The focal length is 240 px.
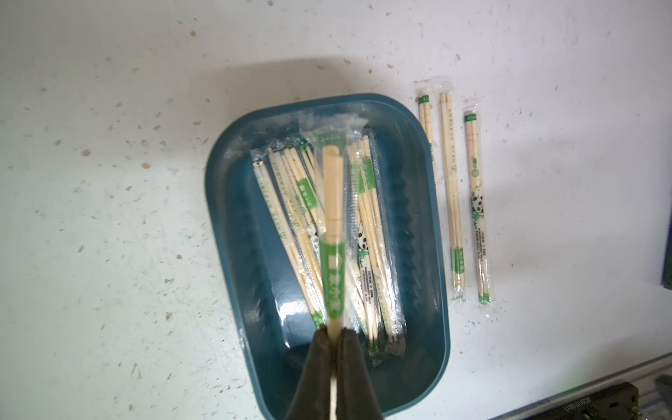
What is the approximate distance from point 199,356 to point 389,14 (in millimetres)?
362

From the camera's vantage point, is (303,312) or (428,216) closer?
(428,216)

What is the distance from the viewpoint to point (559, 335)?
1.008 feet

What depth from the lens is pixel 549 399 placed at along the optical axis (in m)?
0.318

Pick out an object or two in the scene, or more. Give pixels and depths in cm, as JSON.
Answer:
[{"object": "storage box", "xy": [218, 218], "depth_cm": 15.8}]

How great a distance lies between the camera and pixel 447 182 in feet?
0.829

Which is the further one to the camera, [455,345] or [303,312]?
[455,345]

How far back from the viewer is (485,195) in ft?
0.869

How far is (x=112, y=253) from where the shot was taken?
20.8 cm

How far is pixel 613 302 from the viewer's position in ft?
1.036

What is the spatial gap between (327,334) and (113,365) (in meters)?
0.261

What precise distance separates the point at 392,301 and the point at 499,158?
191 mm

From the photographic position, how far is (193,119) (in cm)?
20.7

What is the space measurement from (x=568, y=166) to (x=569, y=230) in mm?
74

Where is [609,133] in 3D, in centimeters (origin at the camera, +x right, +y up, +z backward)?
(33.0, 8.5, -28.2)

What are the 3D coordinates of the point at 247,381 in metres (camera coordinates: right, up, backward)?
(-0.092, -0.169, -0.244)

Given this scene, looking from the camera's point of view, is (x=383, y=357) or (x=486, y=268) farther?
(x=486, y=268)

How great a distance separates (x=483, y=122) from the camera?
253 mm
